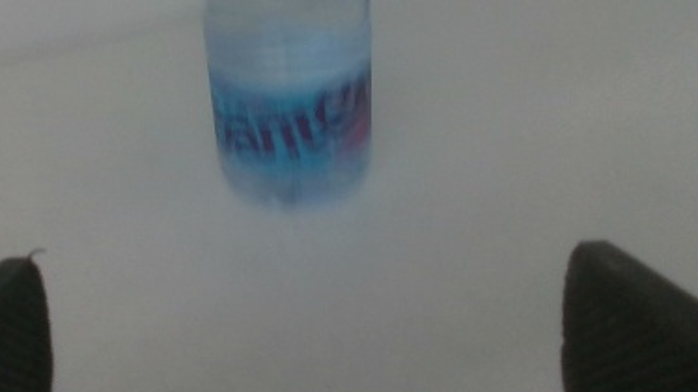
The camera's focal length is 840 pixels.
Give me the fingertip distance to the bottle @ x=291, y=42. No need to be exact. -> Looks like 180mm.
